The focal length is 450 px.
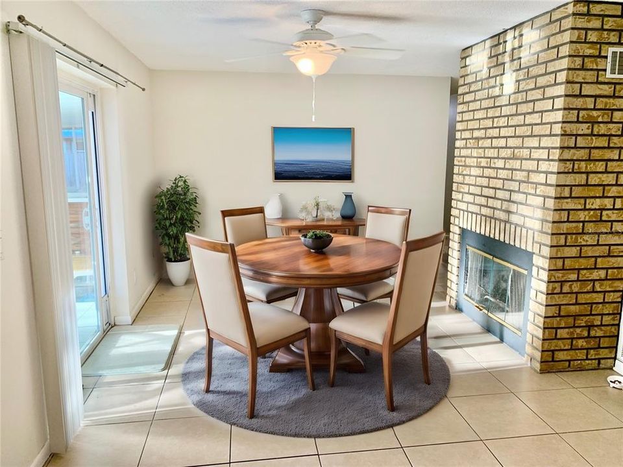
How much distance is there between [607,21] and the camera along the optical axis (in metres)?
2.74

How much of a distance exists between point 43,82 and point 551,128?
2.88m

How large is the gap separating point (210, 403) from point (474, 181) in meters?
2.77

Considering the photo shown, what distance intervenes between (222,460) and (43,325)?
1.07m

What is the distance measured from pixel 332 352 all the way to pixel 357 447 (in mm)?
627

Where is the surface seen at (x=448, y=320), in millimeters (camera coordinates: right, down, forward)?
(1222, 777, 4031)

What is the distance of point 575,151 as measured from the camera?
2.83 m

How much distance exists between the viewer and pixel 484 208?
3725mm

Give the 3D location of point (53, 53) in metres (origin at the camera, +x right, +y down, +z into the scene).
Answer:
(-1.24, -0.87, 2.18)

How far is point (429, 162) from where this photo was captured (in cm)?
556

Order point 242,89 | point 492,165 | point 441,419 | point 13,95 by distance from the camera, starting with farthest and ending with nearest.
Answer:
1. point 242,89
2. point 492,165
3. point 441,419
4. point 13,95

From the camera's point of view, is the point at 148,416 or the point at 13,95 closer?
the point at 13,95

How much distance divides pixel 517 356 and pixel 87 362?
10.1ft

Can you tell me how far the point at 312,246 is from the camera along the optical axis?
3.16 m

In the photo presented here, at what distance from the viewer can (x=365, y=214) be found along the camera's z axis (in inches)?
216

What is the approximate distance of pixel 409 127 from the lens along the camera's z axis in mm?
5453

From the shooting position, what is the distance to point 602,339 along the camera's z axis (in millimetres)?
3090

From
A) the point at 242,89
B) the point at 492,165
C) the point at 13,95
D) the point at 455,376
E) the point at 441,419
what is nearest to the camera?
the point at 13,95

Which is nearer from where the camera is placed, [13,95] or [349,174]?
[13,95]

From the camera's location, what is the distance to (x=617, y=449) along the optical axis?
7.41 ft

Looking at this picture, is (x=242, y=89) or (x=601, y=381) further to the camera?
(x=242, y=89)

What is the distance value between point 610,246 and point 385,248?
146 centimetres

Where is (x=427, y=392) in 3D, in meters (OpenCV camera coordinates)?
(0.71, 0.98, 2.78)
